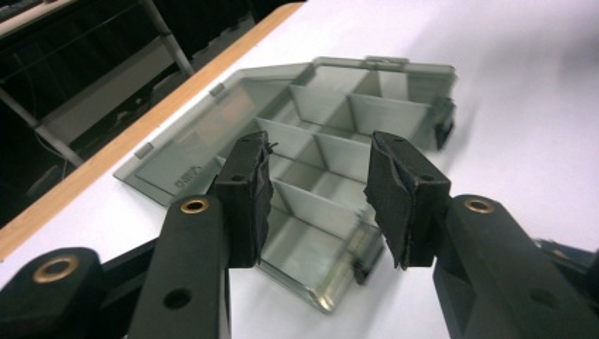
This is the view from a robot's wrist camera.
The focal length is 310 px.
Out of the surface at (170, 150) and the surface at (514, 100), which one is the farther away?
surface at (170, 150)
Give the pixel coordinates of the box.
(205, 141)
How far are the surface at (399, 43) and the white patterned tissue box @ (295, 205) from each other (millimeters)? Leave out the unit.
No white patterned tissue box visible
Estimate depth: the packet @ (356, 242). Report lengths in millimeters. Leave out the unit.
Not in this picture
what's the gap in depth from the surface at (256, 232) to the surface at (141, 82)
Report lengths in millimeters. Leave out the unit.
1572
